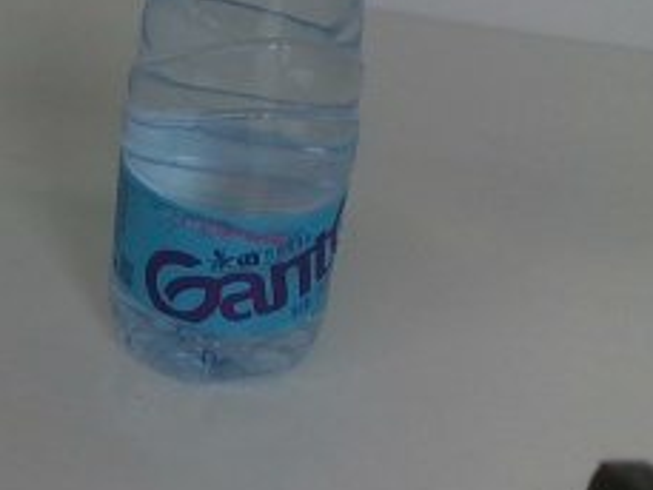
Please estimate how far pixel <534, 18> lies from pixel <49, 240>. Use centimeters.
About 31.0 centimeters, straight-line.
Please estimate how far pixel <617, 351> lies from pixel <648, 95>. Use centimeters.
About 21.5 centimeters, straight-line.
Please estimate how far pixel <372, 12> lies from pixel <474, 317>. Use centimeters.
About 25.9 centimeters, straight-line.
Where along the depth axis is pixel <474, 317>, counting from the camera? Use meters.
The depth is 0.423 meters.
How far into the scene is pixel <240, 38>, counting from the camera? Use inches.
Roughly 12.4 inches from the viewpoint.
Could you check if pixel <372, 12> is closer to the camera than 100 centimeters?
Yes
